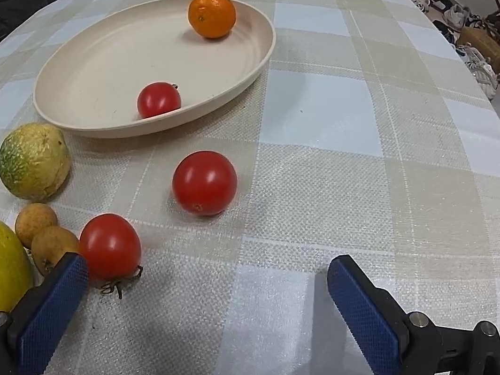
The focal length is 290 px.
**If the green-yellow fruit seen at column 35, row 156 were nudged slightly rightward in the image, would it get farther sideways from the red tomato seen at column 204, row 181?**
No.

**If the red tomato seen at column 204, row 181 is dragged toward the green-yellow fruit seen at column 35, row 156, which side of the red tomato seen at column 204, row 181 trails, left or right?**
Right.

